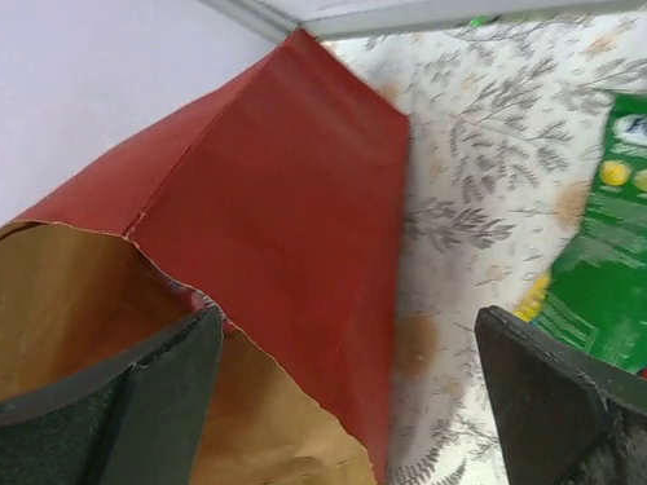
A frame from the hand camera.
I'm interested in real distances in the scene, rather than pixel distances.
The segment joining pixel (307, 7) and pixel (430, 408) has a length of 478 mm.
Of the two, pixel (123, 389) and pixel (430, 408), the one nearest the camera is pixel (123, 389).
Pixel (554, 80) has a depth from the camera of 308 mm.
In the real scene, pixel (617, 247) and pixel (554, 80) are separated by 135 mm, point to point.
